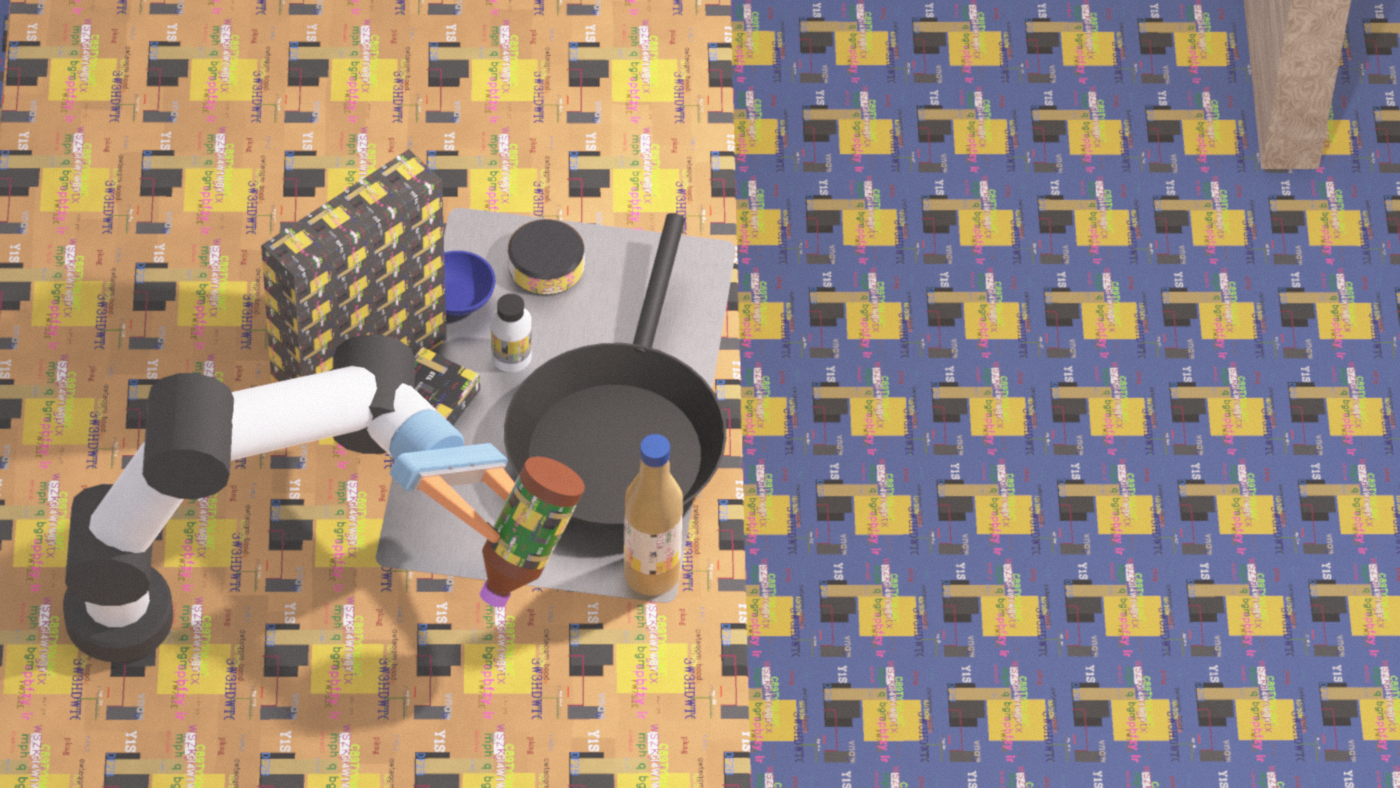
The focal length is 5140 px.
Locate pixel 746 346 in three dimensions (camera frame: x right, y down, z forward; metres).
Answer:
(0.062, -0.063, 6.815)

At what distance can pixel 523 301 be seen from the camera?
555.8cm

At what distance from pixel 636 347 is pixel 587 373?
61mm

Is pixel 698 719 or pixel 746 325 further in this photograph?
pixel 746 325

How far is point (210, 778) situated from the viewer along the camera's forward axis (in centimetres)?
530.4

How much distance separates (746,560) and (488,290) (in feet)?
3.427

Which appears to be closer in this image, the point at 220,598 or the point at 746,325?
the point at 220,598

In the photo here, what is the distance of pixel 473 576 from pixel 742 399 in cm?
135.1

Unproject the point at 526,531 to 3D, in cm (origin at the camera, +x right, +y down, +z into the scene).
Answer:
(-17.7, 14.1, 525.2)

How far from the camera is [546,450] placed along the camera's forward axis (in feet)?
18.218

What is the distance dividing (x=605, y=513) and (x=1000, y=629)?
117.1cm

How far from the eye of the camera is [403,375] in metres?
5.397

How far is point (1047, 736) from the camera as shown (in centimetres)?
646.5

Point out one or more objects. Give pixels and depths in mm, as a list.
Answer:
- bottle (511, 334): 5565 mm
- can (546, 256): 5670 mm

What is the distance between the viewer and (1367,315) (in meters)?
6.868

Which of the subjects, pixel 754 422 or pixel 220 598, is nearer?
pixel 220 598

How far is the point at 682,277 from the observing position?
224.45 inches

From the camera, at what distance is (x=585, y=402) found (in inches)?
220.15
